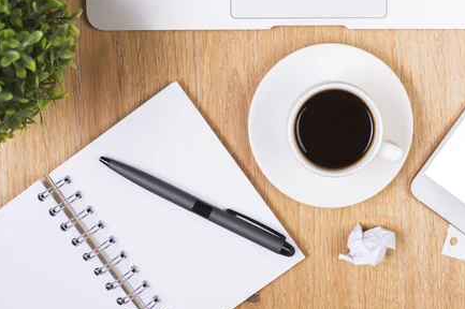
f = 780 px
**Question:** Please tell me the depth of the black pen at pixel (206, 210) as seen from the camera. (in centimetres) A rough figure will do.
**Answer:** 55 centimetres.

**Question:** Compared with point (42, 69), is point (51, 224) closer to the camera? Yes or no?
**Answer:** No.

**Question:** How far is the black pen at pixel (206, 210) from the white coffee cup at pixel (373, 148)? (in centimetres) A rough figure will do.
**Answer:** 13 centimetres.

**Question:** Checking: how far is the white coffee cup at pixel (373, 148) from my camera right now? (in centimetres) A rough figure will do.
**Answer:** 51 centimetres.

